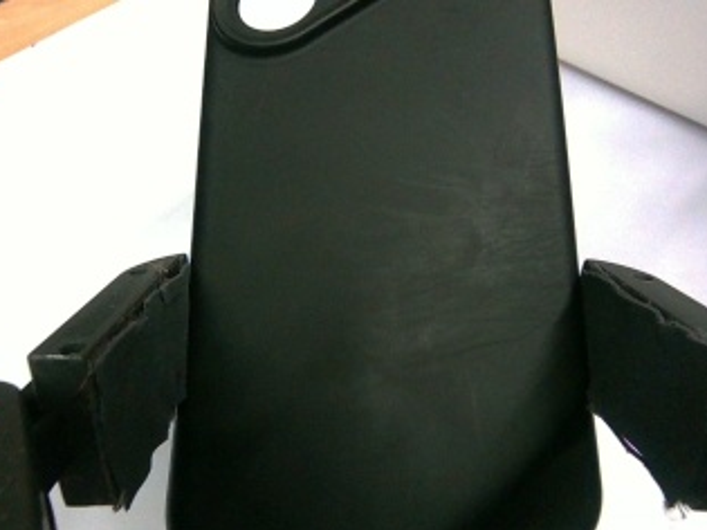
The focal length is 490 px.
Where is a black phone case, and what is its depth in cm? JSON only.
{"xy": [384, 418], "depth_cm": 8.9}
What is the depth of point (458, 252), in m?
0.095
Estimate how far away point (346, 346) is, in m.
0.092
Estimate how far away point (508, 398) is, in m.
0.089
